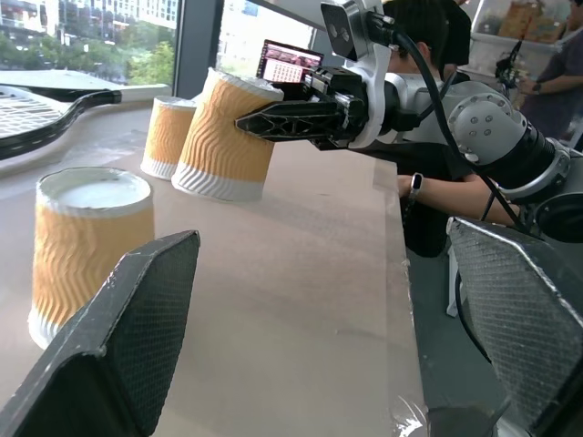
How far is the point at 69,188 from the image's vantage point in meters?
0.180

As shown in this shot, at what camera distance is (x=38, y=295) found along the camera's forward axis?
0.187 m

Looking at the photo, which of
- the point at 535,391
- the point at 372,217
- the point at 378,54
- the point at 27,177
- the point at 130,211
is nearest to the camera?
the point at 535,391

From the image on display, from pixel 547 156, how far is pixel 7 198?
0.471m

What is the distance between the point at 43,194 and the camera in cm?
16.8

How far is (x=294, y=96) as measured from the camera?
311mm

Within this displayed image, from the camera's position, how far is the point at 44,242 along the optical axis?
0.566 feet

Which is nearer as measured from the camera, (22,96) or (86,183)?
(86,183)

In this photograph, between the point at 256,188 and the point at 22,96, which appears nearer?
the point at 256,188

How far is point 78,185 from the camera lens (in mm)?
185

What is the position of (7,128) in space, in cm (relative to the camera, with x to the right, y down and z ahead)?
(-31.3, -10.3, 38.6)

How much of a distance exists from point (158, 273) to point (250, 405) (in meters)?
0.145

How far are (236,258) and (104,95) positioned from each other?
0.446m

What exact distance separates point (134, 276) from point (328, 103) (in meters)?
0.249

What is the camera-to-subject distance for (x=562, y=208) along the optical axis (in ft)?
1.009

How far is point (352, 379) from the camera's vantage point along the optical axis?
0.725 feet

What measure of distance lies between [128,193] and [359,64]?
0.208 meters

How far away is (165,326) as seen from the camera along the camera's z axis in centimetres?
7.5

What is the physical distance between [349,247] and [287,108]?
6.46 inches

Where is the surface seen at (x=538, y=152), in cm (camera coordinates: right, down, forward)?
(21.7, -6.2, 31.3)

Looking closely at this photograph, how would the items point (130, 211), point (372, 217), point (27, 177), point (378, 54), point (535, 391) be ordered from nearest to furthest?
point (535, 391), point (130, 211), point (378, 54), point (27, 177), point (372, 217)

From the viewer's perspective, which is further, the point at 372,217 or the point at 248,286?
the point at 372,217

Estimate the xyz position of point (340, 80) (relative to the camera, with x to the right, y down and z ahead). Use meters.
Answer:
(0.038, -0.113, 0.284)
